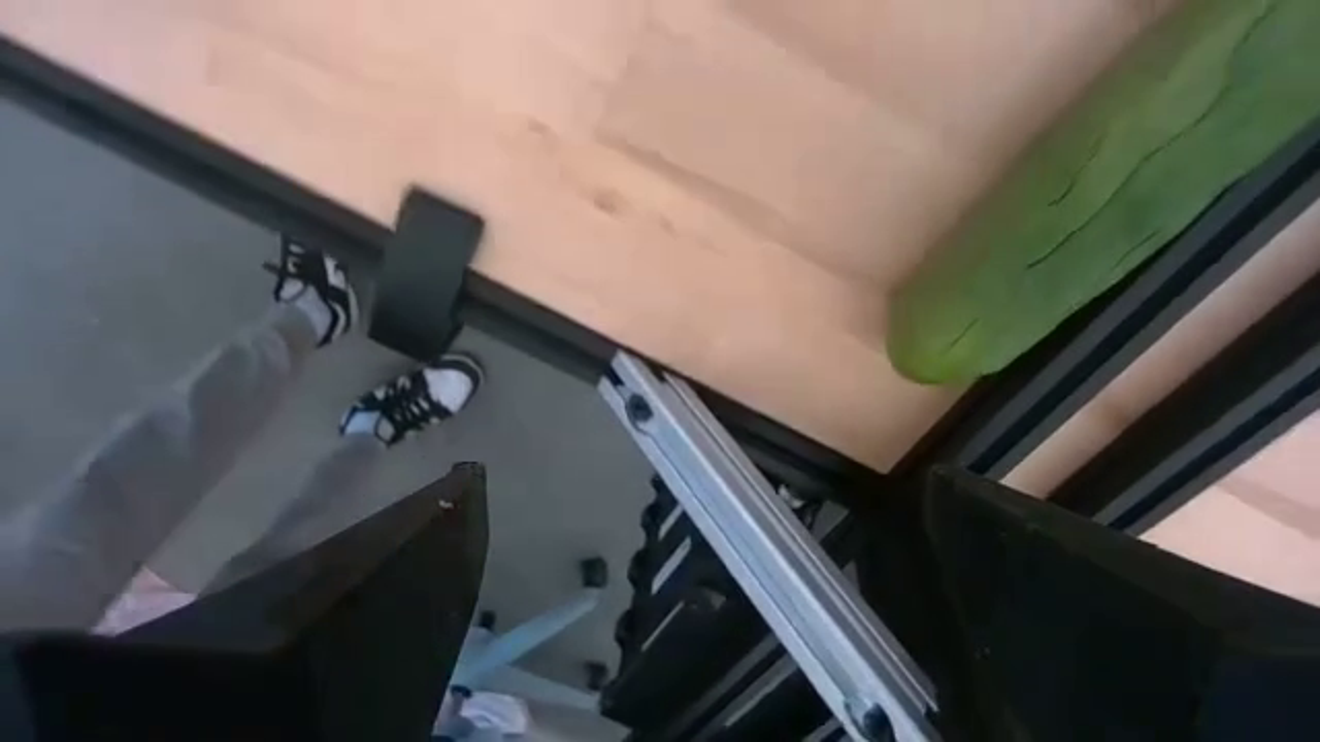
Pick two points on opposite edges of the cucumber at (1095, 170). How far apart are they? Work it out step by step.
Actual span ≈ 3.9 cm
Edge pixels: (1056, 123), (1159, 247)
Span in the image = √((1159 − 1056)² + (247 − 123)²) = 161 px
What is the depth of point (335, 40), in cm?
18.8
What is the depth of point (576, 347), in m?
0.231
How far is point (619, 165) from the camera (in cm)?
19.7
